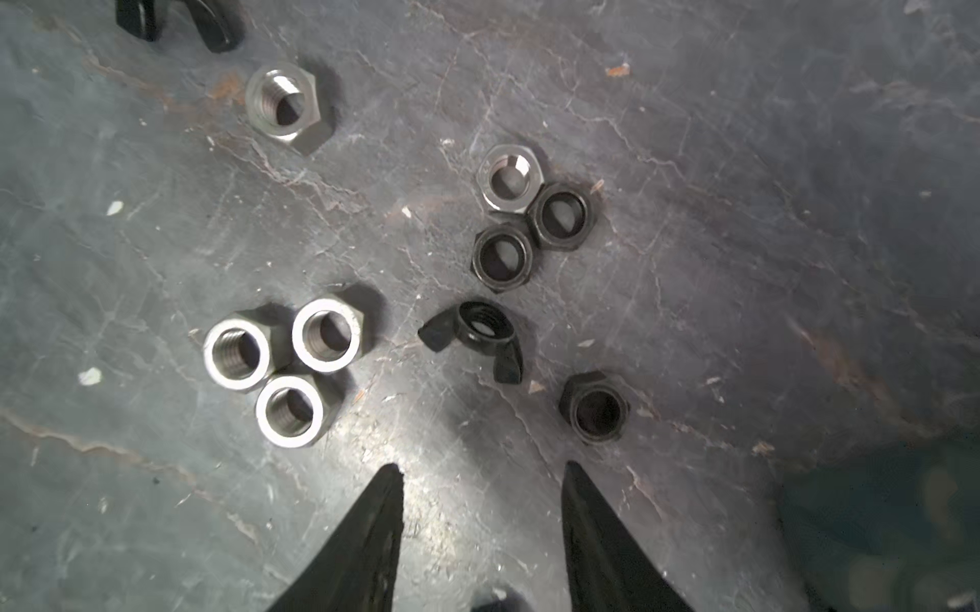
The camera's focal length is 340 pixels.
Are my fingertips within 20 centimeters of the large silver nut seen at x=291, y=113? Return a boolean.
true
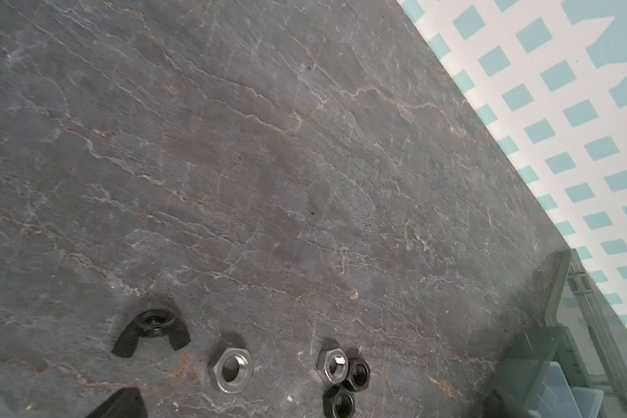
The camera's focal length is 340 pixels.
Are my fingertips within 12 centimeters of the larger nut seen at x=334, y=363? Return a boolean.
false
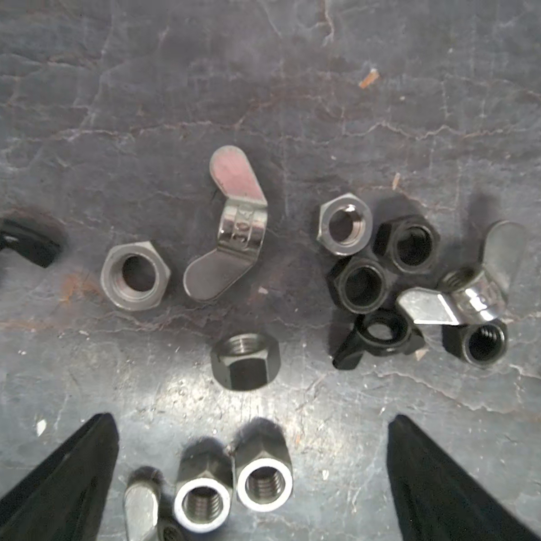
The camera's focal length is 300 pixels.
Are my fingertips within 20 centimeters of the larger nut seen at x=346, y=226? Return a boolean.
true
